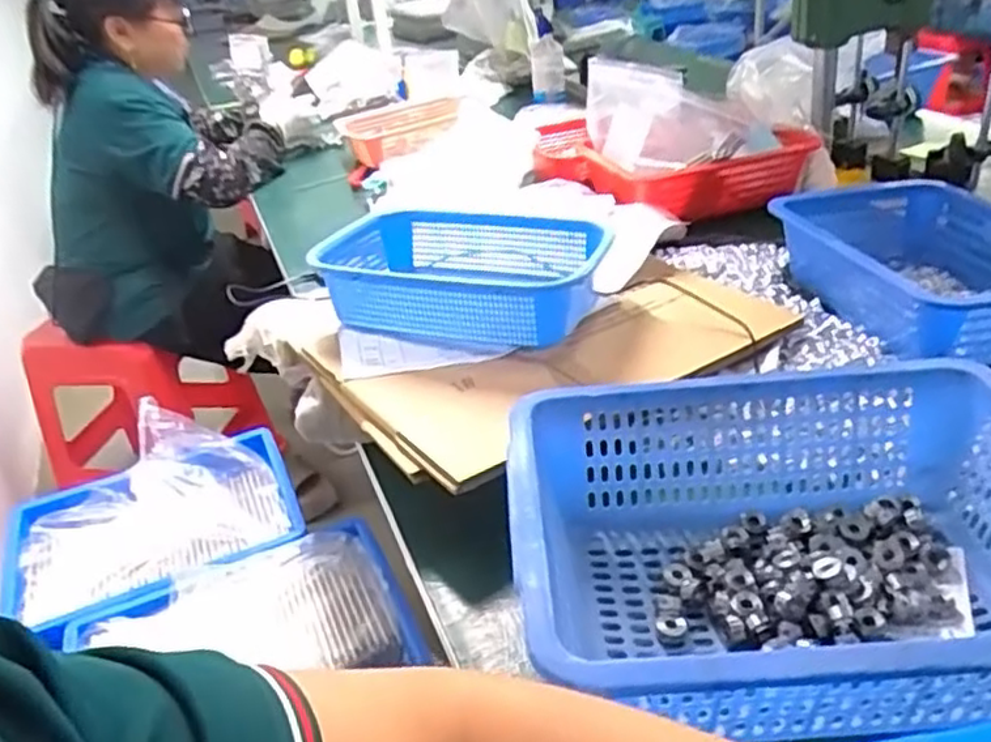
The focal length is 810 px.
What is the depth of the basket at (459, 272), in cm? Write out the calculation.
Endpoints: (307, 262), (592, 278)
Physical size ≈ 30.3 cm
Size in pixels = √((592 - 307)² + (278 - 262)²) = 285 px
Distance = focal length · physical size / size in pixels = 810 · 30.3 / 285 = 86.1 cm
